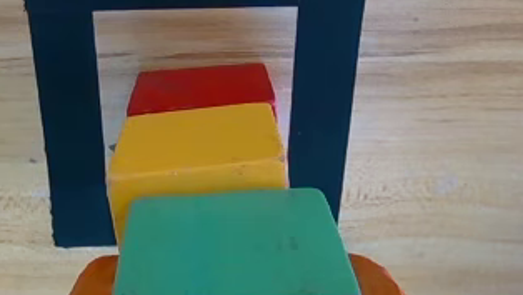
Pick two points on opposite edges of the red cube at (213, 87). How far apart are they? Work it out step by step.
Physical size ≈ 4.0 cm
Edges: (132, 93), (270, 84)
Apparent size = √((270 - 132)² + (93 - 84)²) = 138 px
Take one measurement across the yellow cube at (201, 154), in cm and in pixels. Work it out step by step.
Physical size ≈ 4.1 cm
Edges: (109, 184), (277, 130)
Apparent size = √((277 - 109)² + (184 - 130)²) = 176 px
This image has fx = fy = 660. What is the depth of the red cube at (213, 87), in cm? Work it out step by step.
Depth = focal length · physical size / apparent size = 660 · 4.0 / 138 = 19.1 cm
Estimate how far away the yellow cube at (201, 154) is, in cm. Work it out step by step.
Depth = focal length · physical size / apparent size = 660 · 4.1 / 176 = 15.4 cm
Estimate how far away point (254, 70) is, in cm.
19.9
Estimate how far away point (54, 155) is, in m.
0.223
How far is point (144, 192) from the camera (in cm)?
14.2
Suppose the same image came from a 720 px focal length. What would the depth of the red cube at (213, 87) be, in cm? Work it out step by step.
Depth = focal length · physical size / apparent size = 720 · 4.0 / 138 = 20.9 cm
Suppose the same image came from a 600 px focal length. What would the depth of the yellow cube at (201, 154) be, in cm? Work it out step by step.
Depth = focal length · physical size / apparent size = 600 · 4.1 / 176 = 14.0 cm
